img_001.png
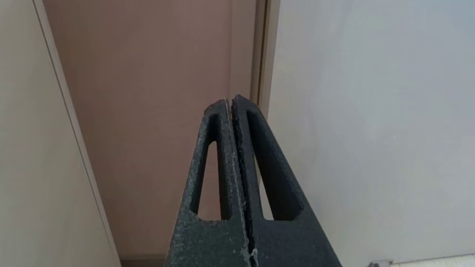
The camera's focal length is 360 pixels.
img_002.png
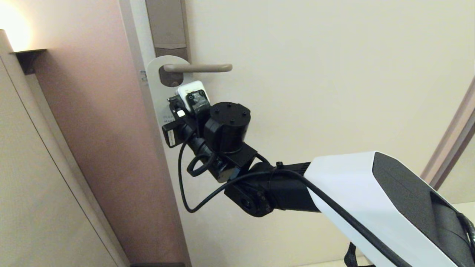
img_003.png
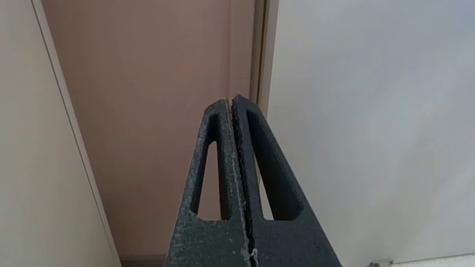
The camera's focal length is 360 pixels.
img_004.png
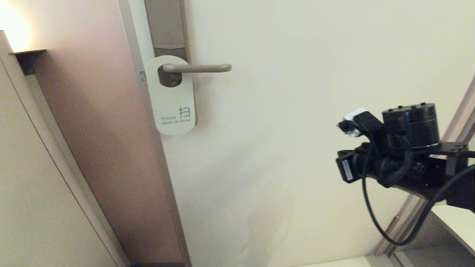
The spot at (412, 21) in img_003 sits 49.6 centimetres from the camera.
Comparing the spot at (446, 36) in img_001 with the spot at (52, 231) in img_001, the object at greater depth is the spot at (446, 36) in img_001.
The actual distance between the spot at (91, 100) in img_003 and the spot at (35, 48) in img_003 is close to 19.6 centimetres.
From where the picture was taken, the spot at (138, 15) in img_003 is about 50.3 centimetres away.
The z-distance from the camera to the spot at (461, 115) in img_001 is 60.9 centimetres.
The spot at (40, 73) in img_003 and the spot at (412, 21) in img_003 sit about 47.8 centimetres from each other.
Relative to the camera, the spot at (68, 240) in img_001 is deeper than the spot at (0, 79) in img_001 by 14.3 centimetres.
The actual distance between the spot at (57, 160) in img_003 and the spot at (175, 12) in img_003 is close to 26.3 centimetres.
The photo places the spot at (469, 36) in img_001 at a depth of 52.1 centimetres.
